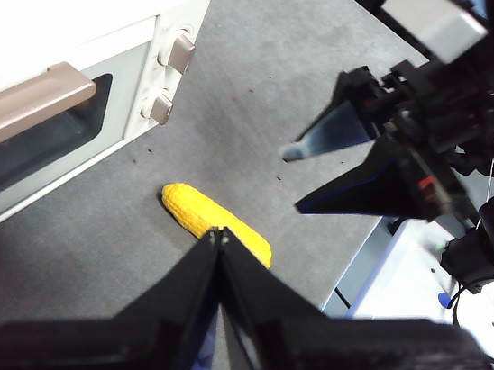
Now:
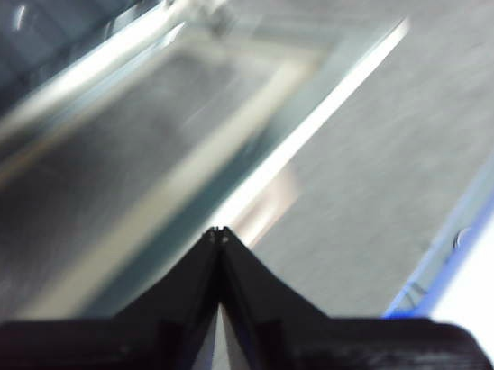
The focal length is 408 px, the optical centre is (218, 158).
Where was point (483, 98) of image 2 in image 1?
hidden
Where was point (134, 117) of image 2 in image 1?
[76, 209]
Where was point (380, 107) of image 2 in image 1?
[272, 204]
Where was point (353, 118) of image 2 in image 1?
[251, 212]
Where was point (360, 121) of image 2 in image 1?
[256, 214]
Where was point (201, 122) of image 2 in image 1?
[130, 213]
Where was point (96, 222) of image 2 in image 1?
[36, 292]
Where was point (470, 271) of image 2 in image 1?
hidden
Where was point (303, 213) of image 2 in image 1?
hidden
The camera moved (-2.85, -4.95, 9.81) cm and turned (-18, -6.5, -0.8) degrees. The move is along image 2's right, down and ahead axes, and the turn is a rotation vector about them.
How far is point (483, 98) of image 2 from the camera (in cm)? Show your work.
Same point in image 1: hidden, so can't triangulate
Depth by eye ≈ 41.9 cm
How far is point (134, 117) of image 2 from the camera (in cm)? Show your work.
Same point in image 1: (76, 209)
Lens distortion: small
Without the rotation = (76, 209) rotated by (18, 6.5, 0.8) degrees = (125, 78)
Parallax in y = 78 − 117 = -39 px
Pixels from centre = 78 − 158 = -80 px
Depth = (focal length × move down − pixels from centre × move ahead) / parallax = (408 × (-4.95) − (-80) × 9.81) / (-39) = (-2019.6 − (-784.8)) / (-39) = -1234.8 / (-39) = 31.7 cm
